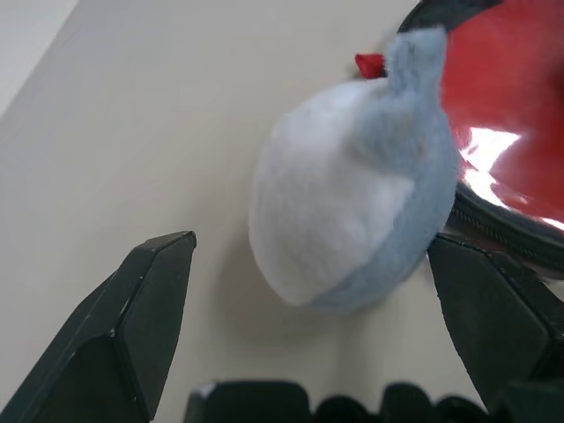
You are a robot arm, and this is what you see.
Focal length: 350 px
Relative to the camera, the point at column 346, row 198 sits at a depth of 8.1 cm.
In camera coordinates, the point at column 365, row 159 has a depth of 7.6 cm.
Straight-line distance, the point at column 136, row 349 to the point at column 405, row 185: 6.6 cm.
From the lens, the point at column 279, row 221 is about 9.4 cm away.
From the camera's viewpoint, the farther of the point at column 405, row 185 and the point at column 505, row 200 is the point at column 505, row 200.
